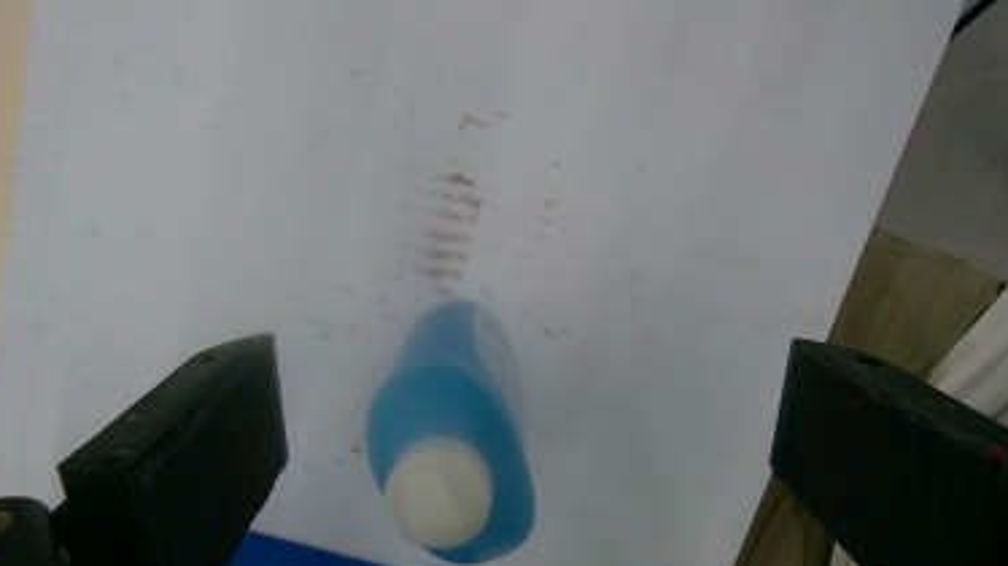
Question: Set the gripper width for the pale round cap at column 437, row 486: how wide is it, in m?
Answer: 0.032 m.

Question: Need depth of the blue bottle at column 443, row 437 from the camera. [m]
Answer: 0.184 m.

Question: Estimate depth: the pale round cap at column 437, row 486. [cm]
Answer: 17.0 cm.

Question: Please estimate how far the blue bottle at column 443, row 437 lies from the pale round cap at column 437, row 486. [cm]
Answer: 1.8 cm.

